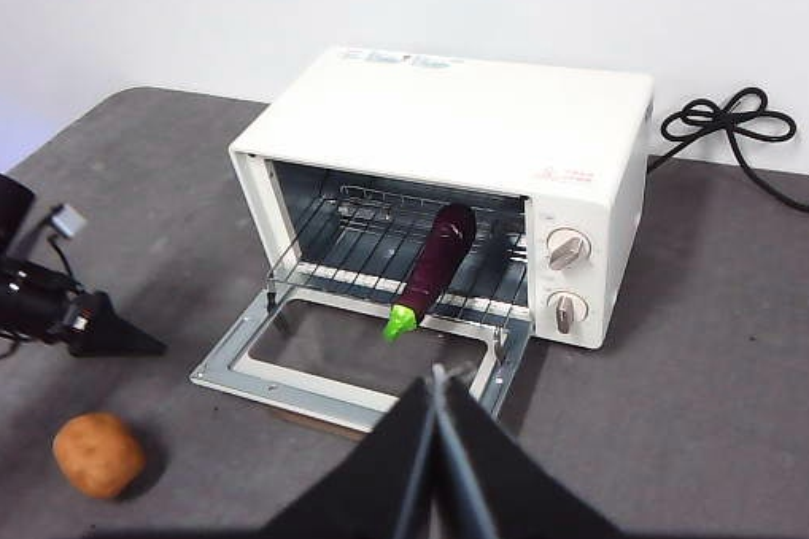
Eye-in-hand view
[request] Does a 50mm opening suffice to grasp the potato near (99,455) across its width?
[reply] no
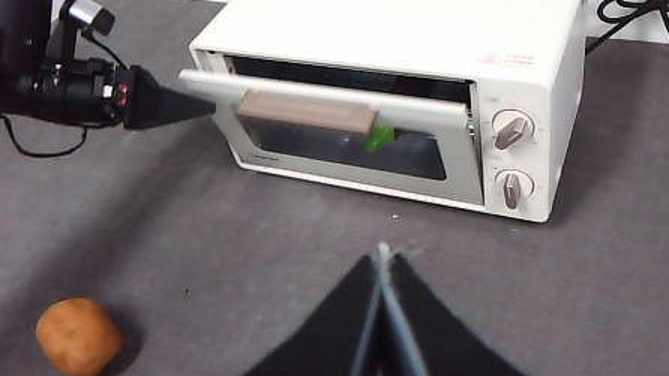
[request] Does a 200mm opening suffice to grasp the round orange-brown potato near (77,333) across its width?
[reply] yes
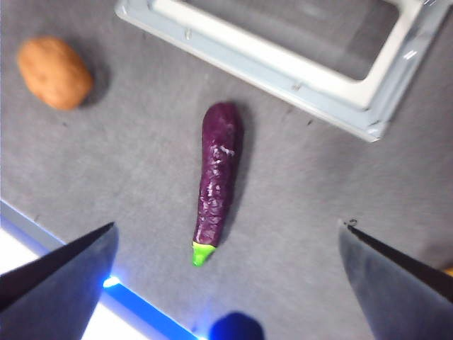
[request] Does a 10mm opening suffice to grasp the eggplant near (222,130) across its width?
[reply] no
